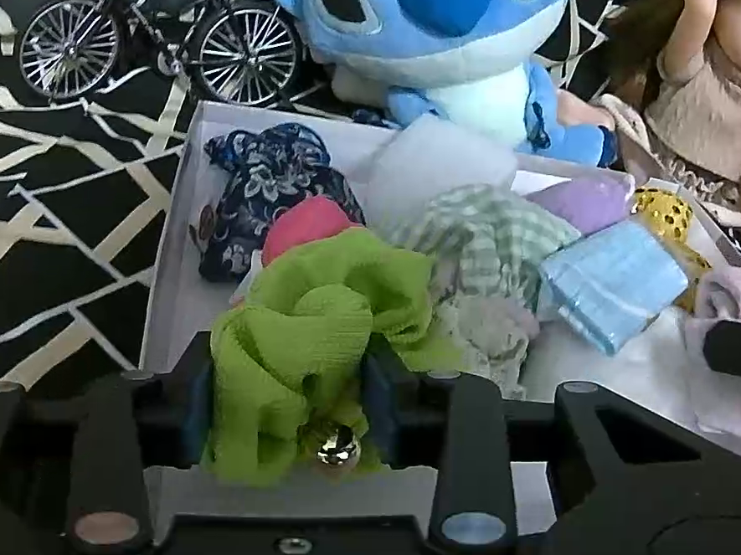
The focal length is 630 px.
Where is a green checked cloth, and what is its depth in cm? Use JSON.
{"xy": [486, 237], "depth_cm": 20.8}
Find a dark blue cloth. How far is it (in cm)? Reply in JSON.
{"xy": [281, 165], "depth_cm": 26.8}
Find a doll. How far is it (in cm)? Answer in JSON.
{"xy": [718, 59], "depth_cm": 34.7}
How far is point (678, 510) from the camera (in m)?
0.06
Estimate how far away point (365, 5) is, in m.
0.29
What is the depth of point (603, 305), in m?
0.19
